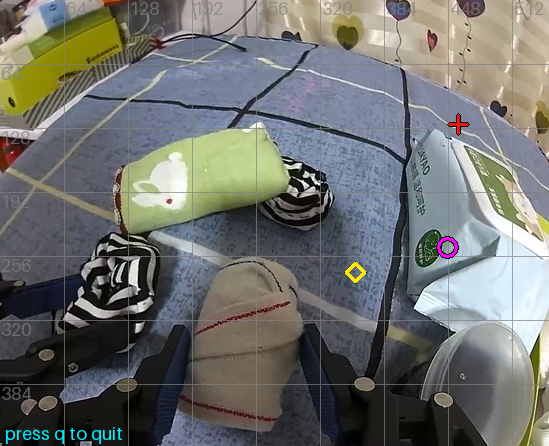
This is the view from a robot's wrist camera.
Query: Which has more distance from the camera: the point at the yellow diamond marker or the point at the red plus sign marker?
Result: That would be the point at the red plus sign marker.
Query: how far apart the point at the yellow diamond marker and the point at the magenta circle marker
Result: That's roughly 60 mm.
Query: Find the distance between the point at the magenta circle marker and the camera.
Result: About 130 mm from the camera.
